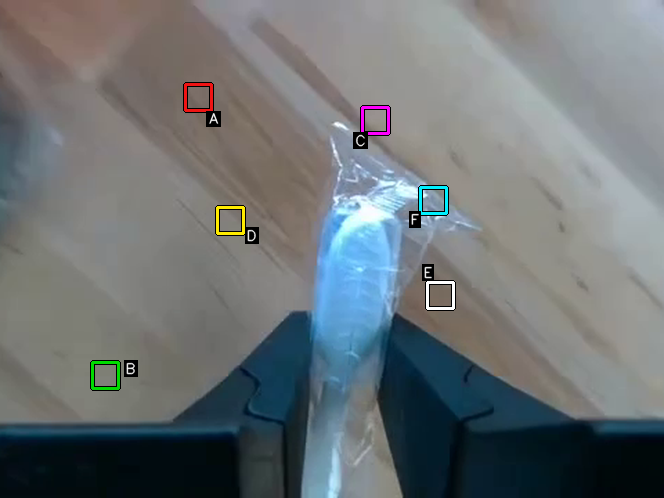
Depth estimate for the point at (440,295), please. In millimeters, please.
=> 132
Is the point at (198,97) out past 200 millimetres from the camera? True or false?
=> False.
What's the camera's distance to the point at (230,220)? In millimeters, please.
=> 126
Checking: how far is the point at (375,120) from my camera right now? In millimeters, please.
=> 128
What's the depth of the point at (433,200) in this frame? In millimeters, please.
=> 130
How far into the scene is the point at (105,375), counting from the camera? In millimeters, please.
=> 126
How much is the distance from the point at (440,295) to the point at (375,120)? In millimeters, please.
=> 53
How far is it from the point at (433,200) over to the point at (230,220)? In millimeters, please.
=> 59
